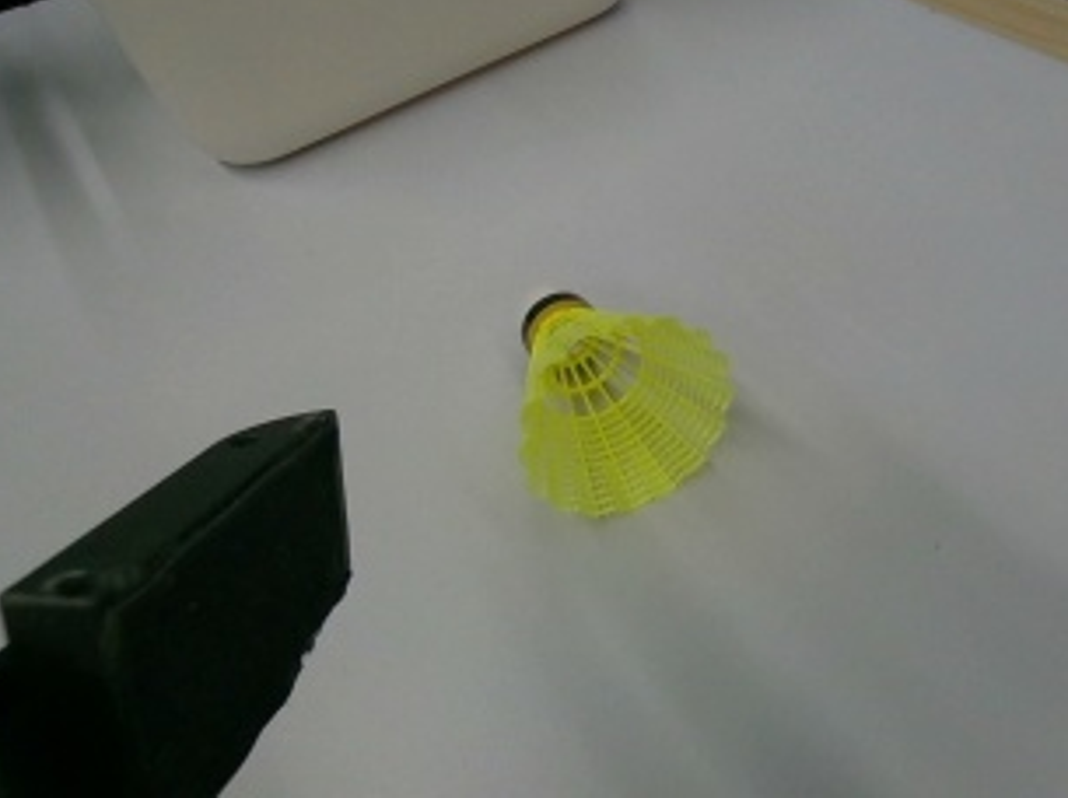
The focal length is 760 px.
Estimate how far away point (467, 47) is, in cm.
37.0
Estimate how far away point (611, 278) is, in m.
0.291
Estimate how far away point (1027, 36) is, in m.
0.367
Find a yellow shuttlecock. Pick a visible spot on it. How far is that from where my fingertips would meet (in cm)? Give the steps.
Where the fingertips would meet: at (699, 422), depth ~ 11.2 cm
Yellow shuttlecock: at (628, 400), depth ~ 24.9 cm
Ahead = object depth - fingertip depth = 24.9 - 11.2 = 13.7 cm
Right of the fingertips ~ -1.2 cm
Down from the fingertips ~ 0.1 cm
Straight-line distance = sqrt(ahead**2 + right**2 + down**2) = sqrt(13.7**2 + (-1.2)**2 + 0.1**2) = 13.8 cm
